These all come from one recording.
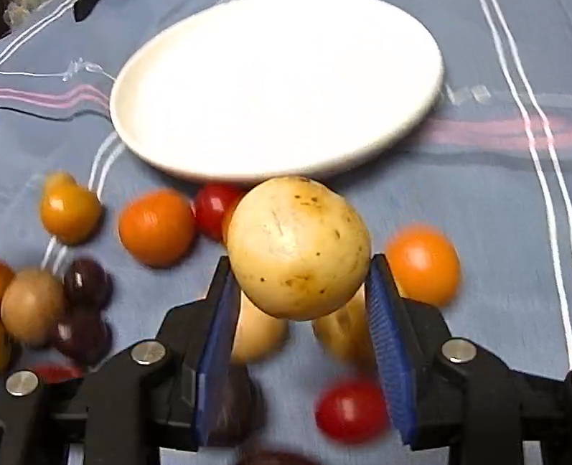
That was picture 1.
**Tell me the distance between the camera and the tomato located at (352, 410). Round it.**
Somewhere near 0.16 m.

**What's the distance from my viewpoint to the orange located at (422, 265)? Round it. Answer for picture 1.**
0.19 m or so.

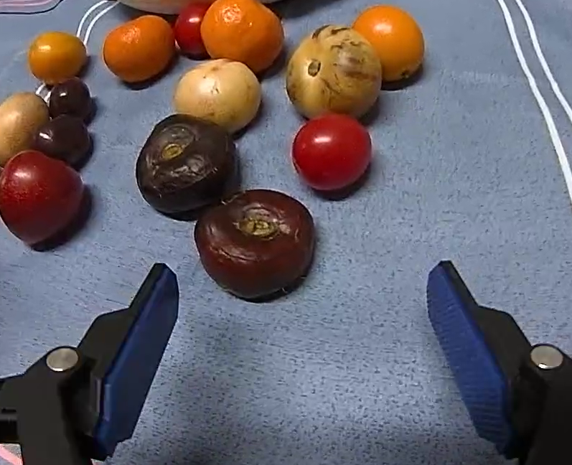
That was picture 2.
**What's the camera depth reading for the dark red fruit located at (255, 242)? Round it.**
0.15 m or so.

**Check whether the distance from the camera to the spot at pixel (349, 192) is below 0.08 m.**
No

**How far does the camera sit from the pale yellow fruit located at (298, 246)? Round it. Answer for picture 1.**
That's 0.10 m.

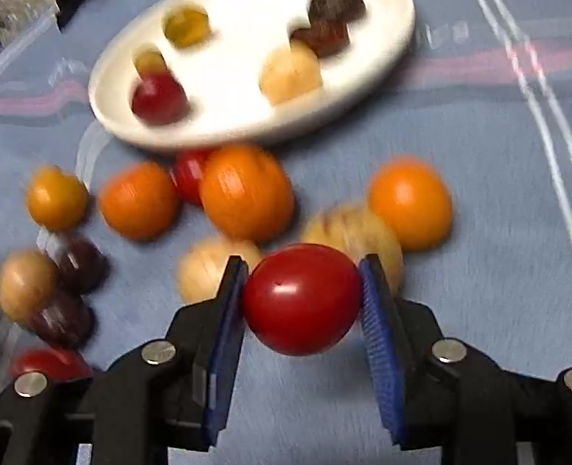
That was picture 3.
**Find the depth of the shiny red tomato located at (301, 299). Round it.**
0.11 m.

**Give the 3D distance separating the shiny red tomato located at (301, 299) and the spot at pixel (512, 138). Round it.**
It comes to 0.17 m.

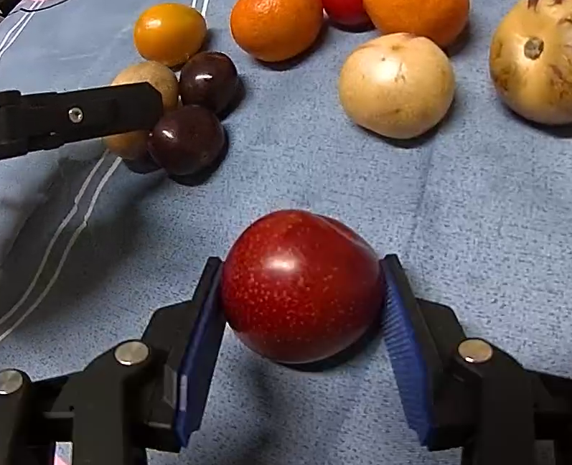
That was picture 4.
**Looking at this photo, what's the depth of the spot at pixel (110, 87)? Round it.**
0.15 m, roughly.

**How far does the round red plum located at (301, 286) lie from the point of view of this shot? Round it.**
I'd say 0.10 m.

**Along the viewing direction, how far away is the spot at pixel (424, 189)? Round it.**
Roughly 0.14 m.

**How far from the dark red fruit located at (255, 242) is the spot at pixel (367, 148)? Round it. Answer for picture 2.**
Close to 0.06 m.

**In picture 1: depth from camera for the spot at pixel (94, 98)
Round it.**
The spot at pixel (94, 98) sits about 0.36 m away.

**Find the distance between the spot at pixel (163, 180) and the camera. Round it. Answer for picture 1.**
Around 0.29 m.

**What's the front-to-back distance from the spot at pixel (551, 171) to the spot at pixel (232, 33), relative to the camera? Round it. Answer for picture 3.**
0.16 m, approximately.

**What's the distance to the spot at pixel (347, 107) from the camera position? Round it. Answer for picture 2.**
The depth is 0.18 m.

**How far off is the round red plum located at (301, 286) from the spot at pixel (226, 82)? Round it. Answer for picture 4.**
Around 0.12 m, point to point.

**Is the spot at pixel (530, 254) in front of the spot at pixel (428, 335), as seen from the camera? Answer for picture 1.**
No

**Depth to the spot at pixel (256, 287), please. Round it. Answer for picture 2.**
The spot at pixel (256, 287) sits about 0.15 m away.

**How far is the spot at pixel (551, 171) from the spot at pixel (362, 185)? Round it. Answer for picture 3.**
Straight line: 0.10 m.

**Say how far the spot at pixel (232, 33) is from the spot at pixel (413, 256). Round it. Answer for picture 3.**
Roughly 0.27 m in a straight line.

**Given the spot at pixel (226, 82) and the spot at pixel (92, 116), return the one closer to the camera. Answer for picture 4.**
I'd say the spot at pixel (92, 116).

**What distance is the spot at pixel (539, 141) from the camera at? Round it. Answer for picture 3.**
Around 0.20 m.

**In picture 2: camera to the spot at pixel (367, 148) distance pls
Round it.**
Depth: 0.17 m.

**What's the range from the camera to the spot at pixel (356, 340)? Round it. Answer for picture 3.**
Depth: 0.18 m.

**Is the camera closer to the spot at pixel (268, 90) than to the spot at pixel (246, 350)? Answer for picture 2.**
No

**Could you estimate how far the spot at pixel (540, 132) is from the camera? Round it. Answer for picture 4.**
0.13 m.

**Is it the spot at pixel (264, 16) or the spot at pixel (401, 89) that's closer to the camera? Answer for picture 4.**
Looks like the spot at pixel (401, 89).

